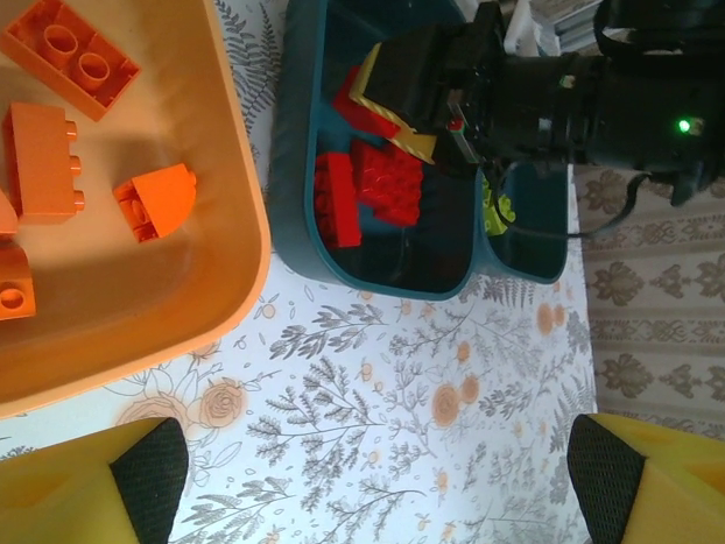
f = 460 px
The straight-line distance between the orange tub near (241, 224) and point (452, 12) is 0.262 m.
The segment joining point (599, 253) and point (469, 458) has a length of 0.431 m.
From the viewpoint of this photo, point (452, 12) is 0.363 m away.
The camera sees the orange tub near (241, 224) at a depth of 0.236 m.
